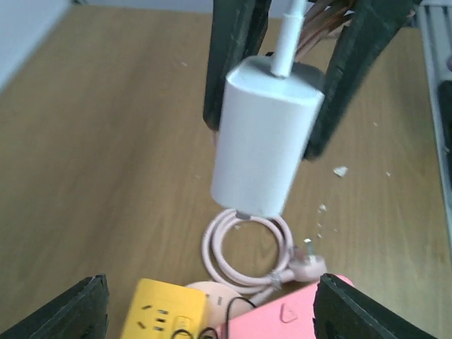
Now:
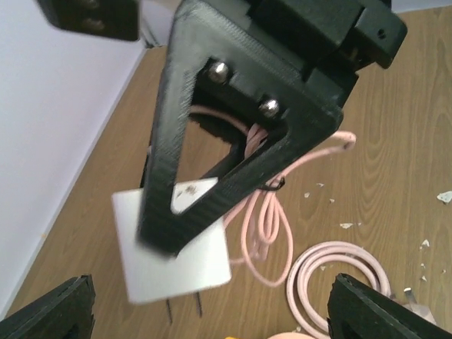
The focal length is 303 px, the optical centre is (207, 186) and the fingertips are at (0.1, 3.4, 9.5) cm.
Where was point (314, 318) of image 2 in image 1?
[226, 269]
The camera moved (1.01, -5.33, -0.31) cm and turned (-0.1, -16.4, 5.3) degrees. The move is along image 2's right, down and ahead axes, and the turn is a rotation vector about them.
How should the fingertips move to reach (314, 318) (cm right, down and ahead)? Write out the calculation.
In image 1: (226, 269)
Lens distortion: small
Without the rotation = (226, 269) rotated by (0.1, 16.4, -5.3) degrees = (325, 267)
Parallax in y = 267 - 318 = -51 px
Pixels from centre = 267 - 186 = 81 px
Depth = (focal length * move down - pixels from centre * move ahead) / parallax = (303 * (-5.33) - 81 * (-0.31)) / (-51) = (-1614.99 - (-25.11)) / (-51) = -1589.88 / (-51) = 31.2 cm
Right of the camera: about 11.2 cm
Down from the camera: about 13.8 cm
Offset = (right, down, depth) - fingertips = (11.2, 13.8, 31.2) - (0.1, 3.4, 9.5) = (11.1, 10.4, 21.7) cm
Would the fingertips close on that exact spot? no
